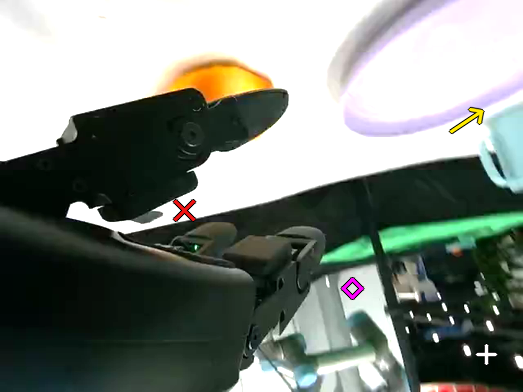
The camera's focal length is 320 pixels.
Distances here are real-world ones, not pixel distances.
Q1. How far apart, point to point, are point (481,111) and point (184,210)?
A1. 44.9 cm

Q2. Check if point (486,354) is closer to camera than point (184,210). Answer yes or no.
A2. no

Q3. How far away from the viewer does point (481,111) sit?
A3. 32.1 cm

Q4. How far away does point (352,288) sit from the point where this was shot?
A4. 125.0 cm

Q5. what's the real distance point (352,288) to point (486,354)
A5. 335.0 cm

